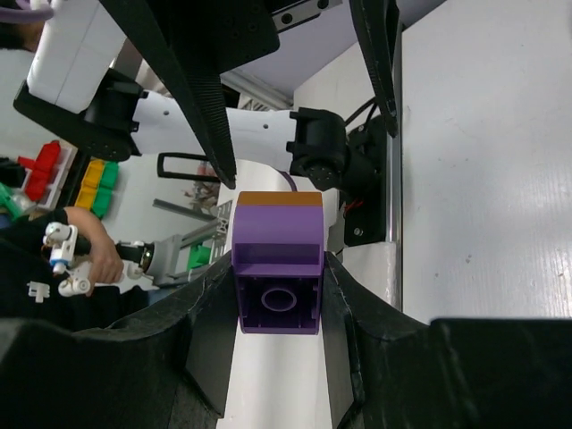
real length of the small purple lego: 5.5 cm
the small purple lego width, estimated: 3.2 cm
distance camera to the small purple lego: 11.9 cm
